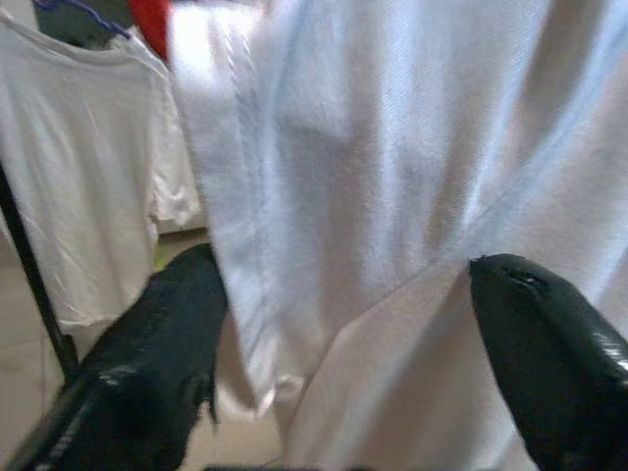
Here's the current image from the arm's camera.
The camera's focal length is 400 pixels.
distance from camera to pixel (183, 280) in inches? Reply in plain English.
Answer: Approximately 3.0in.
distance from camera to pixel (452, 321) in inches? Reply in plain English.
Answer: Approximately 4.1in.
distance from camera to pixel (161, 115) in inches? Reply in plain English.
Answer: Approximately 22.2in.
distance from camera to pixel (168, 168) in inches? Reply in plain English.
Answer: Approximately 23.7in.
